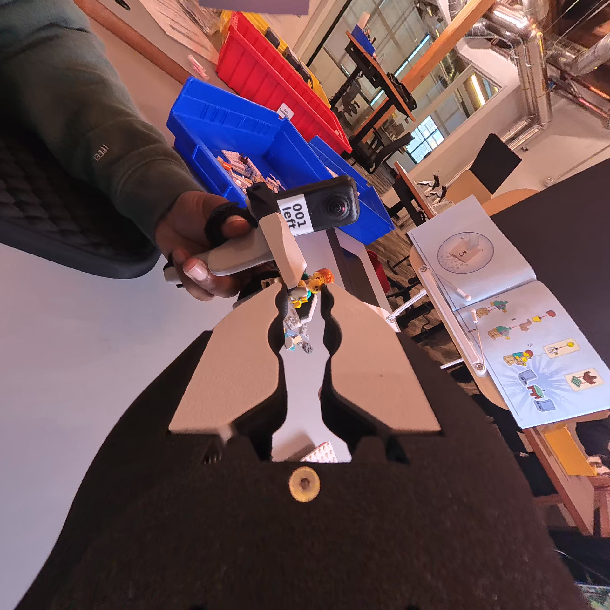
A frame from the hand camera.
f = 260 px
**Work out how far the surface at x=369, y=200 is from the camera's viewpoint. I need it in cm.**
It's about 87 centimeters away.

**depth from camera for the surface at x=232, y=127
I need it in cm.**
That's 49 centimeters.

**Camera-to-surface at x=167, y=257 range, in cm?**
Its depth is about 24 centimeters.

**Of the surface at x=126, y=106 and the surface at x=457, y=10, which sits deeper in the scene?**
The surface at x=457, y=10 sits farther back.

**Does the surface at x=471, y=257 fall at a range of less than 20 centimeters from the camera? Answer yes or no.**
no

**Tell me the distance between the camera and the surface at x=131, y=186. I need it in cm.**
I'd estimate 23 centimeters.

